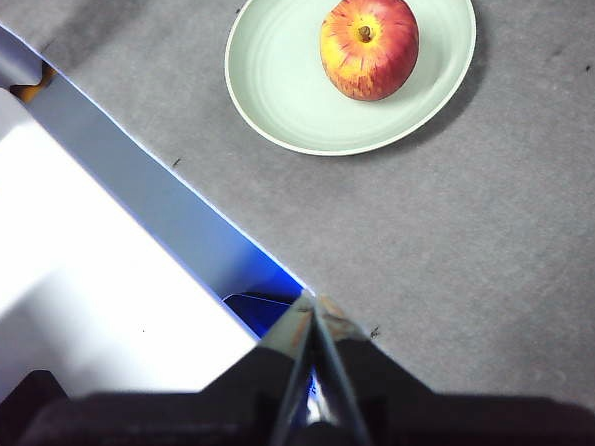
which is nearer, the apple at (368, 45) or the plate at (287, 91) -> The apple, it seems.
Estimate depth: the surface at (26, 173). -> It's about 43.4 centimeters away.
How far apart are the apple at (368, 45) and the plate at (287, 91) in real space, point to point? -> Close to 10.1 centimeters.
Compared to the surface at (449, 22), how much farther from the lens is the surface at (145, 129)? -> Just about 6.1 centimeters.
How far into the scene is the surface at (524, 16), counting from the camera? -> 34.9 centimeters.
